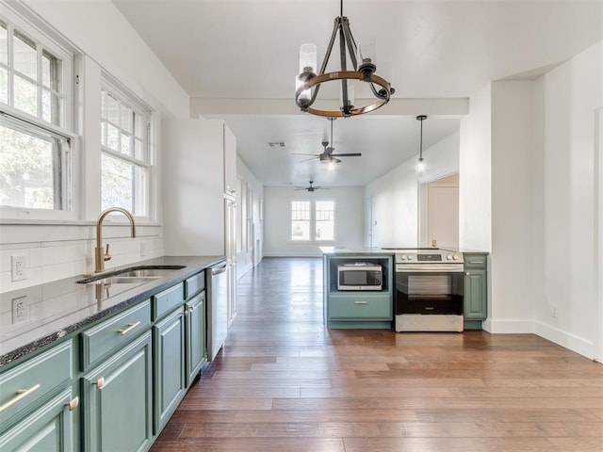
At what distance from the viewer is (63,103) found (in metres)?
1.79

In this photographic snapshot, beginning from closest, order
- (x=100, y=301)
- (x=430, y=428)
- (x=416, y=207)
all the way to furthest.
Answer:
(x=100, y=301), (x=430, y=428), (x=416, y=207)

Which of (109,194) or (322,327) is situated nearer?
(109,194)

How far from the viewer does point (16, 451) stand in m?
0.80

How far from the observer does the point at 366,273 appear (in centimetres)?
355

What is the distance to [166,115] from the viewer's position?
304cm

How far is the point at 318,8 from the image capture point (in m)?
2.11

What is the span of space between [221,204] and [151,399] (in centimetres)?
177

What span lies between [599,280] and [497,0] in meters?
2.50

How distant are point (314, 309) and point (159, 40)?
3.62 meters

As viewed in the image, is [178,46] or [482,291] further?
[482,291]

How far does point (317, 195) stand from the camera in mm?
11414

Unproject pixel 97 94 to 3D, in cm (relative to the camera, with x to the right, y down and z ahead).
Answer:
(-136, -88, 197)

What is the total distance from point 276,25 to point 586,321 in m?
3.78

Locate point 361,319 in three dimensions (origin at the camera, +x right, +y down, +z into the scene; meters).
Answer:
(0.72, 1.12, 3.54)

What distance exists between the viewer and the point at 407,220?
269 inches

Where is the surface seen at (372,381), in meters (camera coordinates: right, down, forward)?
(0.56, 1.23, 2.34)

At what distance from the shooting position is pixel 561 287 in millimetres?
3004

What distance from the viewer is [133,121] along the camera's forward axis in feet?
8.75

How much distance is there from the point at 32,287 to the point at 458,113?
435cm

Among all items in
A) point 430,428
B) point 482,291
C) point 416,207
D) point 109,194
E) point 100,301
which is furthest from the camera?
point 416,207

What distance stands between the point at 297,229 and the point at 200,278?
9205mm
